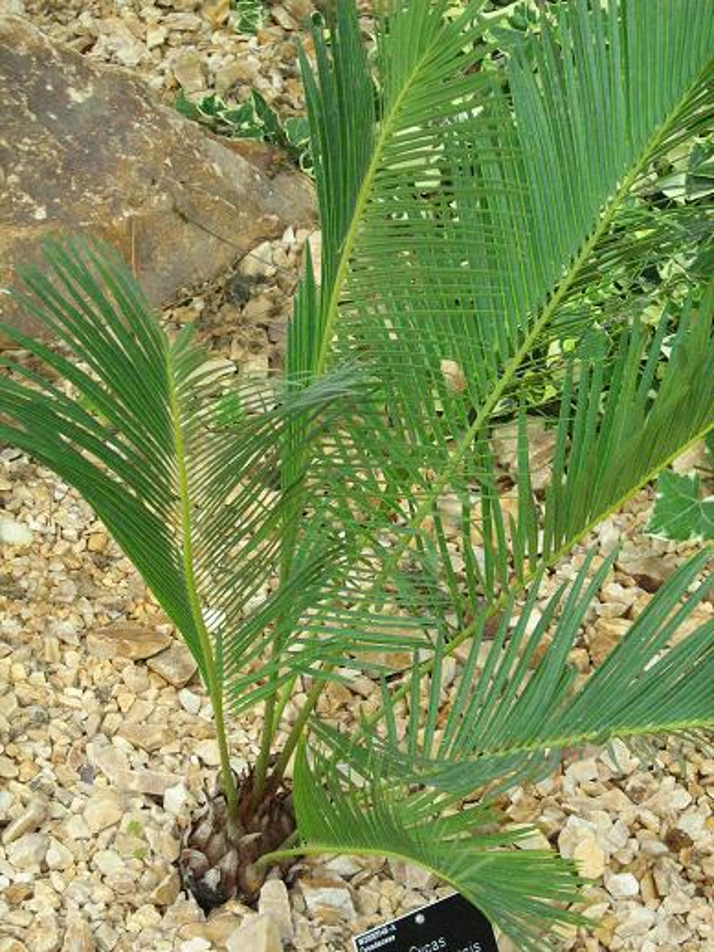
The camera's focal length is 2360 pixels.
Which one's longer overall, the brown scaly trunk or the brown rock seen at column 127, row 642?
the brown scaly trunk
Where along the depth axis is the leaf stem seen at column 197, row 609, counting from the camera?
approximately 1.67 metres
Q: distance between the brown scaly trunk seen at column 237, row 848 and the frond midrib seen at column 357, row 213?
approximately 0.52 metres
Estimate the camera's range to the frond midrib seen at column 357, row 213.
approximately 1.74 metres
